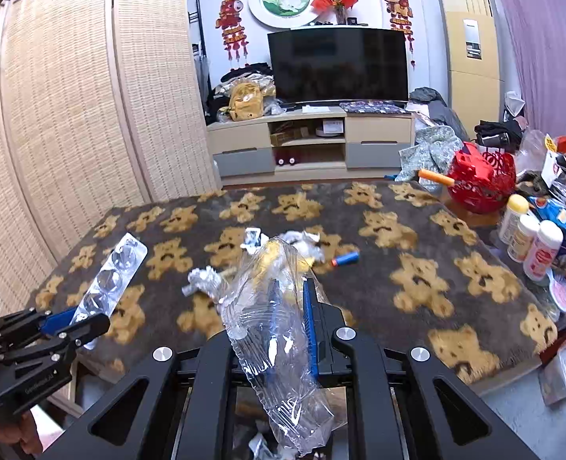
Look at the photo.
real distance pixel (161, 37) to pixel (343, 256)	1135 millimetres
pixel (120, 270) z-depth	177 millimetres
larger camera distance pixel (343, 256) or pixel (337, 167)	pixel (337, 167)
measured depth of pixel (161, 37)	714 millimetres
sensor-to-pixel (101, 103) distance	589 millimetres
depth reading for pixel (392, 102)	1591 millimetres
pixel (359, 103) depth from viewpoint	1579 millimetres
